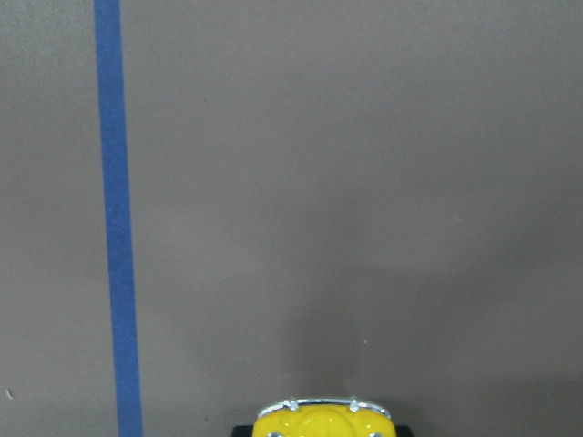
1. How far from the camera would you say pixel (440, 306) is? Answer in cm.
17.4 centimetres
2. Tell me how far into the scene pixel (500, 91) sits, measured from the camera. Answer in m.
0.169 metres
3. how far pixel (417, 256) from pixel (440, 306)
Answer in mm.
23 millimetres
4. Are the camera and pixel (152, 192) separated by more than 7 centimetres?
Yes
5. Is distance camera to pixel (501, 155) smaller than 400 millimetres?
Yes
